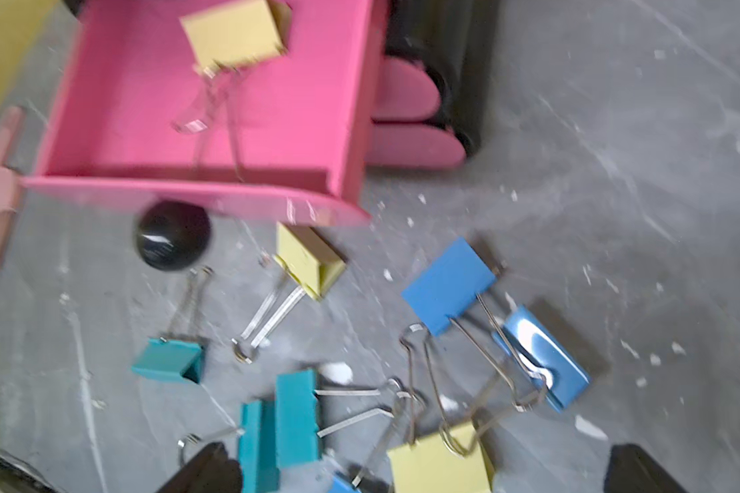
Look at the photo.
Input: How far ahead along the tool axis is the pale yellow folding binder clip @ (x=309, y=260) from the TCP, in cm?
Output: Projected onto the approach axis, the distance from the fingertips to the pale yellow folding binder clip @ (x=309, y=260) comes to 20.0 cm.
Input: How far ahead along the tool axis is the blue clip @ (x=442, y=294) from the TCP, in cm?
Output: Projected onto the approach axis, the distance from the fingertips to the blue clip @ (x=442, y=294) comes to 16.4 cm.
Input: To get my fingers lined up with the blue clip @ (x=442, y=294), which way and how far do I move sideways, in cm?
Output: The lateral move that lines the hand up with the blue clip @ (x=442, y=294) is 1.6 cm right.
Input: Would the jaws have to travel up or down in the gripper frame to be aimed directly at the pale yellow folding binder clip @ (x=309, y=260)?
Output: In the gripper frame, pointing straight at the pale yellow folding binder clip @ (x=309, y=260) requires the gripper to move down.
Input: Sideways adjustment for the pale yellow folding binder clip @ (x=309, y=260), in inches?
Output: The side offset from the fingertips to the pale yellow folding binder clip @ (x=309, y=260) works out to 2.9 in left.
